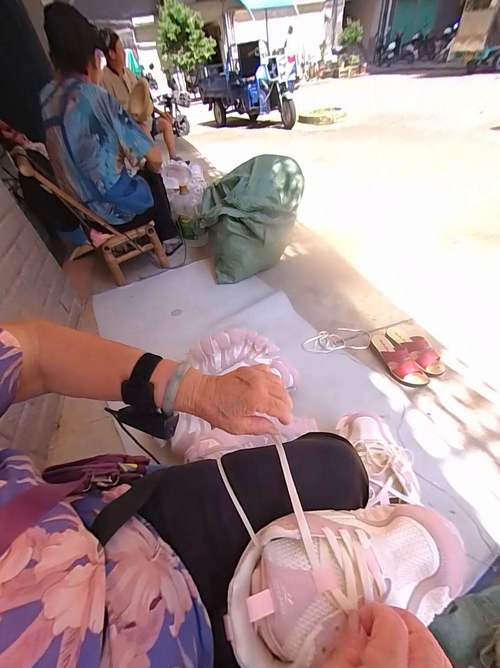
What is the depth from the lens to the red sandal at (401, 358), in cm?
93.0
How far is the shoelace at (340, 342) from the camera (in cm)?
105.2
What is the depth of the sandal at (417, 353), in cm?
95.9
